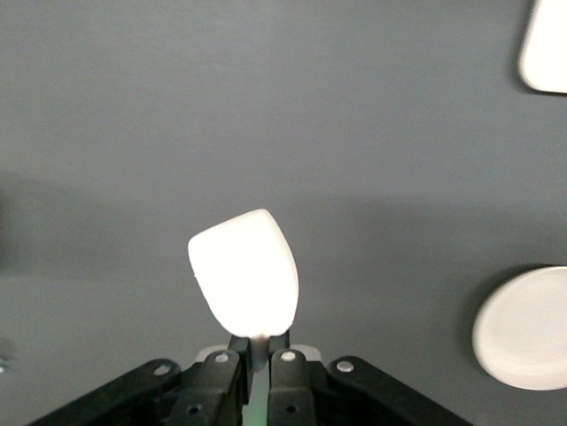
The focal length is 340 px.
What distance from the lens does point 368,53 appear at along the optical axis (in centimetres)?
39.7

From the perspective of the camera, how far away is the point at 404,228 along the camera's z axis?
1.503ft

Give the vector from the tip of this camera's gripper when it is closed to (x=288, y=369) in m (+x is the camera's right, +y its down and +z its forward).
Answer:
(0.011, -0.012, -0.052)

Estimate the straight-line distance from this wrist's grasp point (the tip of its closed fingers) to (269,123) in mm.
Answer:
317

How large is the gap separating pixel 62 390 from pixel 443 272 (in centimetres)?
64.4

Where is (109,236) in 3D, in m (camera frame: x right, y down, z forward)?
(-0.251, 0.028, 0.485)

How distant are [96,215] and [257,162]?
0.789ft

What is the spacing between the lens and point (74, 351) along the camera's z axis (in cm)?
55.1

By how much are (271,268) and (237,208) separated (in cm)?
33.3

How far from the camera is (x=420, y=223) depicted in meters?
0.455

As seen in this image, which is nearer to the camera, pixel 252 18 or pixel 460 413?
pixel 252 18

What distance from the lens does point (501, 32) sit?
0.383 m

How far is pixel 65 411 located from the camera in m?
0.094

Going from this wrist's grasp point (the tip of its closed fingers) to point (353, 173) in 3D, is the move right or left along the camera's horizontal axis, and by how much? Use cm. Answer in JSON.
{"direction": "right", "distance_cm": 9.7}

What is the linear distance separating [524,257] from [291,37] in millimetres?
417

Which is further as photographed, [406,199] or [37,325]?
[37,325]

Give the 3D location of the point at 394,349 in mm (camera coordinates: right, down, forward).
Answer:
(164, 199, 516)

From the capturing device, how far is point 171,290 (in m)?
0.505

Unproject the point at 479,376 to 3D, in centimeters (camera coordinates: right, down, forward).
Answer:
(29.7, 24.5, 52.3)

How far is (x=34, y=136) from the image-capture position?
0.448 metres

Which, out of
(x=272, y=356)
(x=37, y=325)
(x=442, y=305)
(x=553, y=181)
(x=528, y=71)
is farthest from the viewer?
(x=37, y=325)

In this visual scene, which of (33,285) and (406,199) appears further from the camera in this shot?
(33,285)

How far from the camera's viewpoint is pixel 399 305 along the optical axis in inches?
19.41

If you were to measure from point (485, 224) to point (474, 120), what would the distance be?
0.138 m

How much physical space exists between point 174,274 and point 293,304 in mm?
397

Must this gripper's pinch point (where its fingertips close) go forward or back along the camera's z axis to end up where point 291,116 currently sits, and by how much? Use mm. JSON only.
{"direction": "forward", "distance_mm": 258}

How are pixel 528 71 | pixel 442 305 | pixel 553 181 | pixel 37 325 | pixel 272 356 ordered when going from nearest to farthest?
pixel 272 356
pixel 528 71
pixel 553 181
pixel 442 305
pixel 37 325
